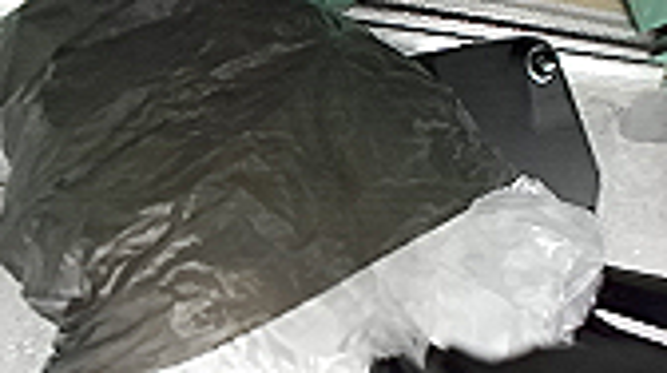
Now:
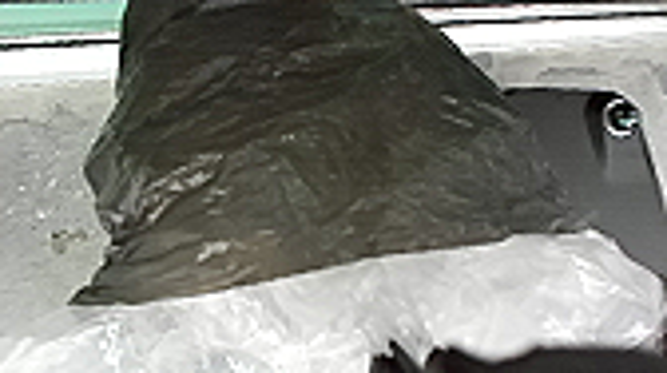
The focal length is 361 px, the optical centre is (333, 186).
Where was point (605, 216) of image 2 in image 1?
[546, 153]
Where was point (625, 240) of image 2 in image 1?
[565, 171]
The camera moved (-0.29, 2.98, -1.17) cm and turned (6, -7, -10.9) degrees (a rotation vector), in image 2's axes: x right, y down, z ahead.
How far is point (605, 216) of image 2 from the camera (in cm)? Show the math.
Same point in image 1: (546, 153)
Lens distortion: small
With the camera's turn undone = (546, 153) rotated by (-6, 7, 10.9) degrees = (610, 238)
Parallax in y = 238 - 216 = 22 px
Pixels from centre = 238 - 186 = 52 px
Depth = (focal length × move down - pixels from centre × move ahead) / parallax = (361 × 2.98 - 52 × (-1.17)) / 22 = (1075.78 - (-60.84)) / 22 = 1136.62 / 22 = 51.7 cm
